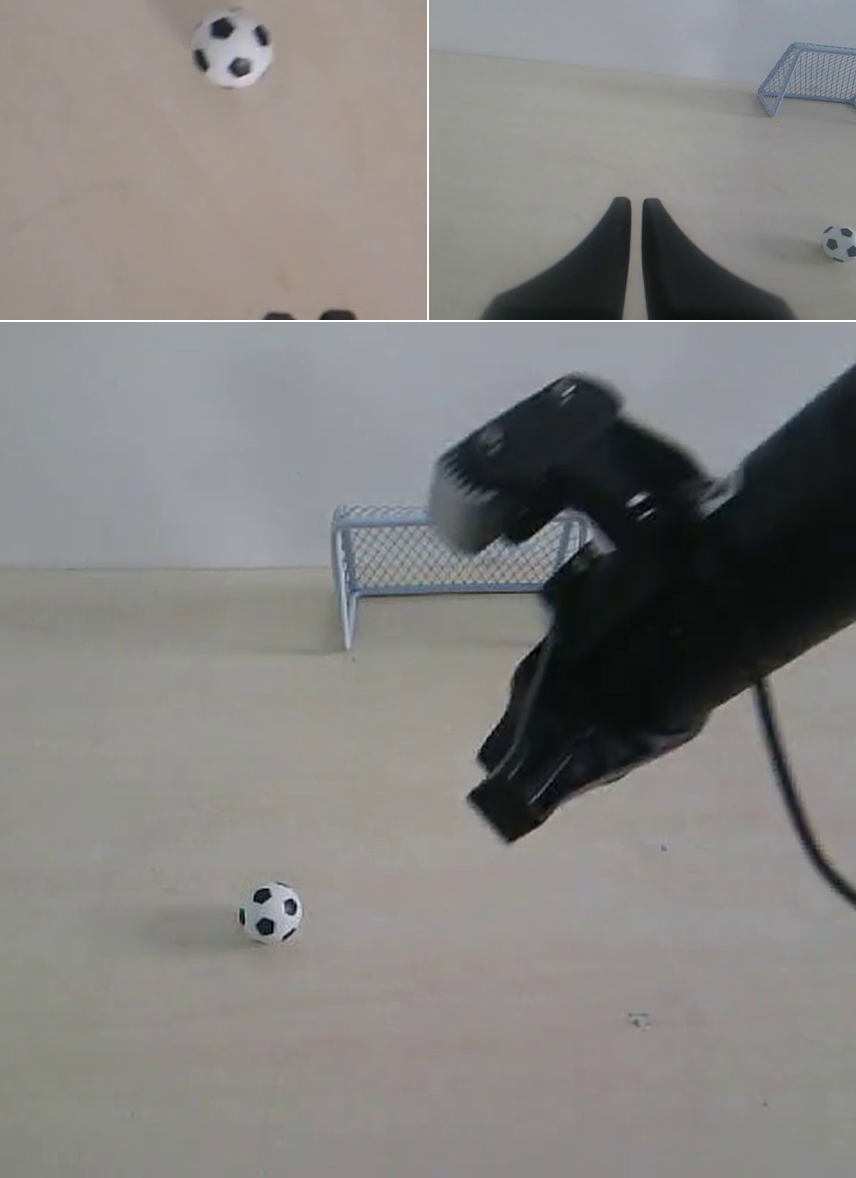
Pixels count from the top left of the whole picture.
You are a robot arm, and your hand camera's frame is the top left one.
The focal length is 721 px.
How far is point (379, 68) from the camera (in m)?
0.330
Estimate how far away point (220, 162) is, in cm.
31.9
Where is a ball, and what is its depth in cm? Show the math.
Pixel: (232, 46)
Edges: (191, 47), (273, 47)
Size in the image = 273 - 191 = 82 px
Physical size ~ 3.5 cm
Depth = focal length * physical size / size in the image = 721 * 3.5 / 82 = 30.8 cm
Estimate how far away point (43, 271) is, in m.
0.308
